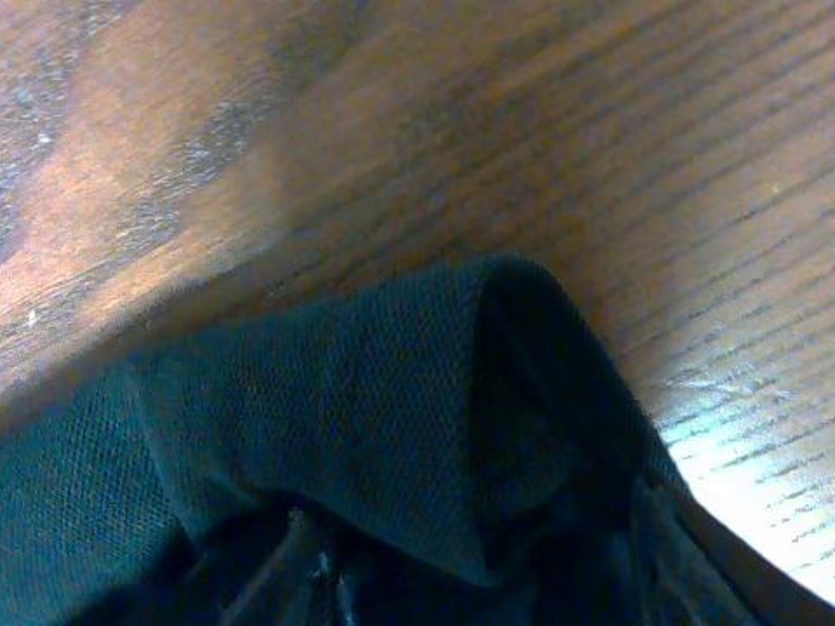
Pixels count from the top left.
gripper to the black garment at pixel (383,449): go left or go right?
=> From the hand's current position, the black garment at pixel (383,449) is to the left.
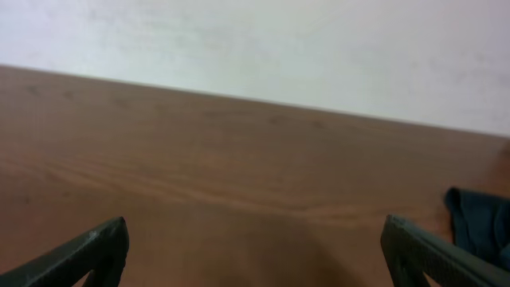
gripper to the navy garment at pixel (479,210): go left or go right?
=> From the hand's current position, the navy garment at pixel (479,210) is to the right.
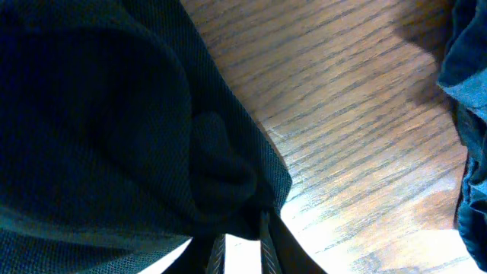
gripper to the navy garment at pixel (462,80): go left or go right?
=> From the hand's current position, the navy garment at pixel (462,80) is to the right.
